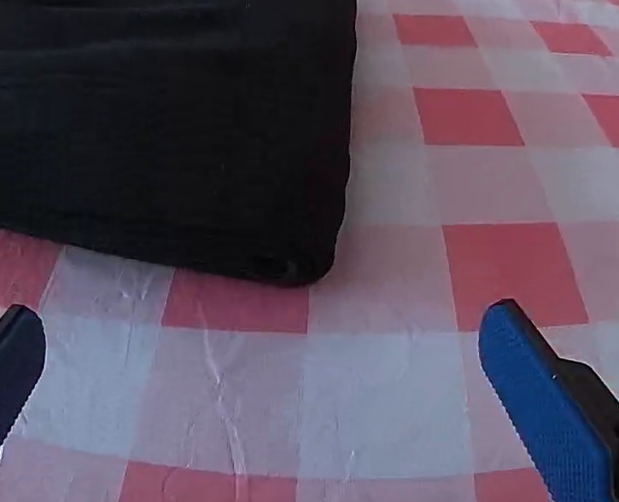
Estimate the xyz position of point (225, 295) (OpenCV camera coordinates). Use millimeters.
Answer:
(-34, 18, 212)

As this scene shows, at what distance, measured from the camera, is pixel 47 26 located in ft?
0.821

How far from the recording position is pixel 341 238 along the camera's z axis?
230 millimetres

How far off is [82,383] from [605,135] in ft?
0.978

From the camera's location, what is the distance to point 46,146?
19.1 centimetres

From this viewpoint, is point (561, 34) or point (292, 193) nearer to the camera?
point (292, 193)

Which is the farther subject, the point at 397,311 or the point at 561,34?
the point at 561,34

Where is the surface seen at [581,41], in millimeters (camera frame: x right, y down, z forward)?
(218, -154, 350)

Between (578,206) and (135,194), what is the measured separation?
20.4 centimetres

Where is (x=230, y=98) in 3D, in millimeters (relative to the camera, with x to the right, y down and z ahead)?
(-31, -60, 200)

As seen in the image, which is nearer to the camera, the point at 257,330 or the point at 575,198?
the point at 257,330

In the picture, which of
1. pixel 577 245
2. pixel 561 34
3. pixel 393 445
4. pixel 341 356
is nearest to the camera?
pixel 393 445

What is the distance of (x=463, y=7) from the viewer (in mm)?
388

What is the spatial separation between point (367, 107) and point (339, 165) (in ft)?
0.345

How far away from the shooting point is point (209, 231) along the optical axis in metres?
0.186

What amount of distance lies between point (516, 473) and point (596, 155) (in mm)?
185

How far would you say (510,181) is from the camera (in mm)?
249

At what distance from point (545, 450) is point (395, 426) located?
93mm

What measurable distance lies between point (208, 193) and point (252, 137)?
0.089ft

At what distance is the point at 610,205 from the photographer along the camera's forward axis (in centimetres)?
23.5

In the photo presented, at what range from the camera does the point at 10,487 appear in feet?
0.502

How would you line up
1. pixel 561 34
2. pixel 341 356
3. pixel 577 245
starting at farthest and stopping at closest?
pixel 561 34, pixel 577 245, pixel 341 356

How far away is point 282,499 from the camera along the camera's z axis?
0.516ft
